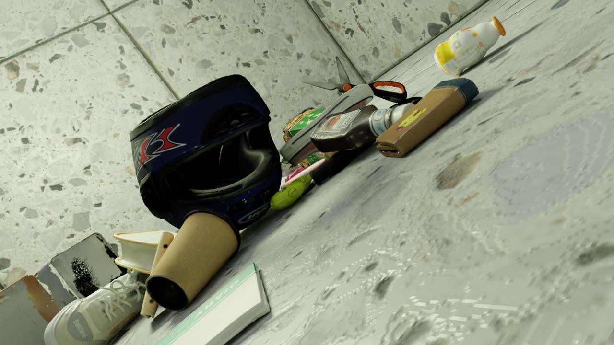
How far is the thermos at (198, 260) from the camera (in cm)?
60.5
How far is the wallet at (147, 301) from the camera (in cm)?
63.7
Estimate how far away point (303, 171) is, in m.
0.858
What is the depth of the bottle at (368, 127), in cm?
65.6
